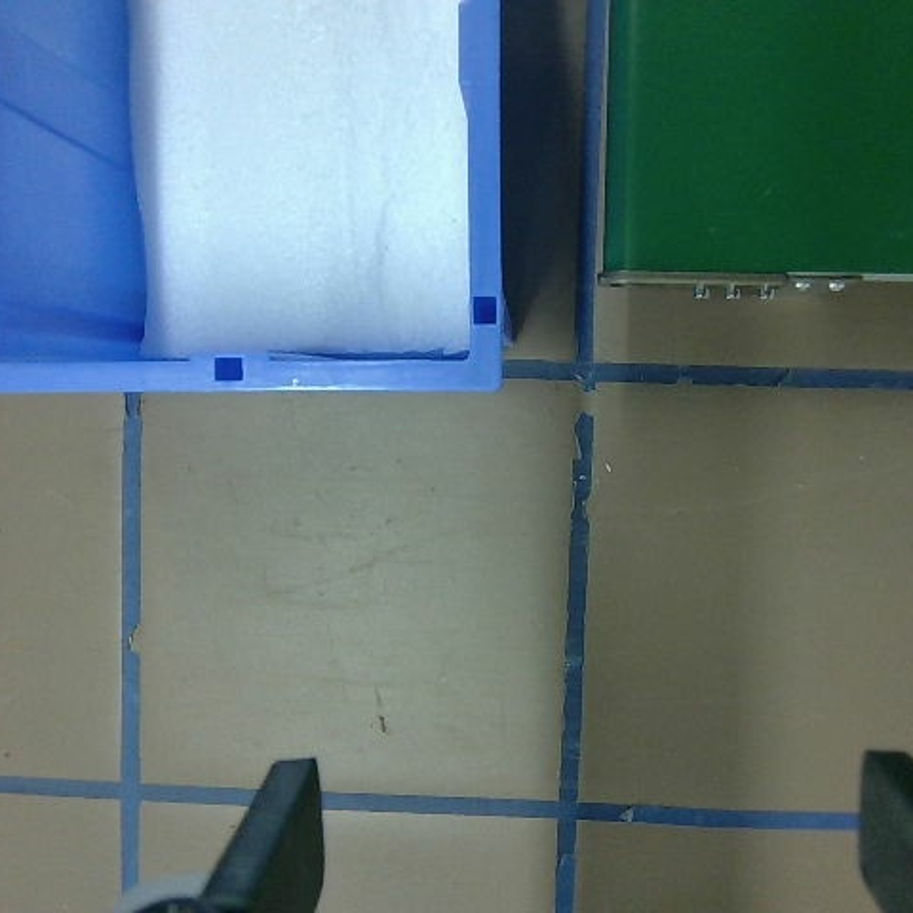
Q: am i left of the blue bin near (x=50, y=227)
Return a boolean.
A: false
Q: Is the blue bin higher or lower than the gripper's aim point in the wrist camera, and by what distance? A rough figure will do.
A: 0.13 m up
Q: Quick one: depth of the blue bin? A rough figure will do.
A: 0.36 m
